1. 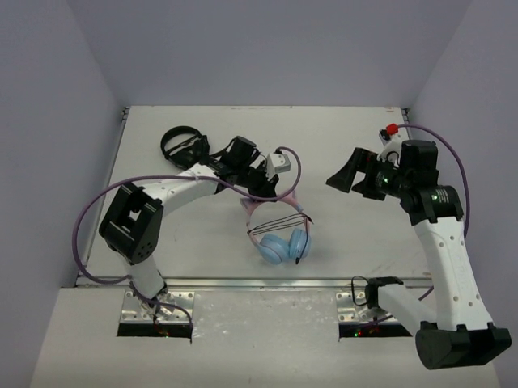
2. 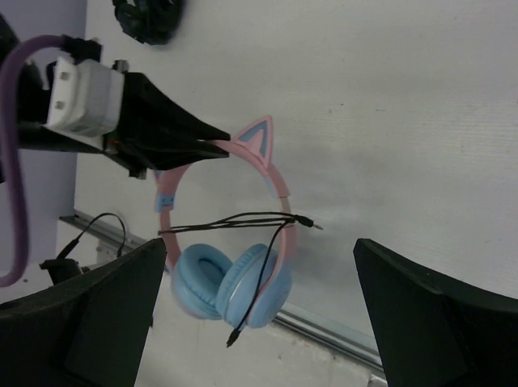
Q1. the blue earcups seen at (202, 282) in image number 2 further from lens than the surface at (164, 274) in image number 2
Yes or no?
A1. no

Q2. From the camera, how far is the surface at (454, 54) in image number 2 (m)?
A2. around 0.328 m

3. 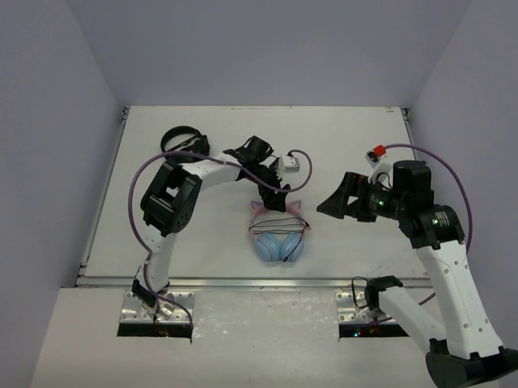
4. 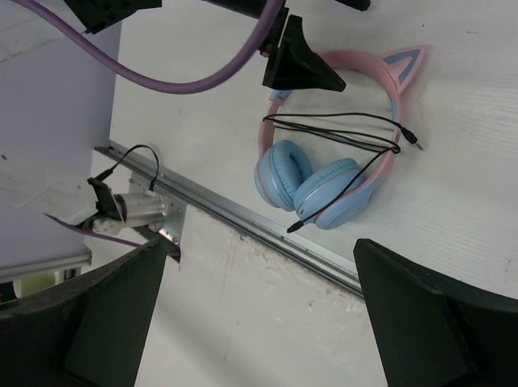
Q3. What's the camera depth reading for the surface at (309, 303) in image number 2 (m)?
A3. around 0.431 m

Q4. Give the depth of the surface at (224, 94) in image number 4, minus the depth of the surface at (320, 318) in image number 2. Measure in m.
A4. 0.097 m

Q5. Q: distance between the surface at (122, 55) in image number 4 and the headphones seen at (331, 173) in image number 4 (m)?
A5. around 0.615 m

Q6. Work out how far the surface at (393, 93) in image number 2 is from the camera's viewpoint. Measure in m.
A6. around 0.363 m

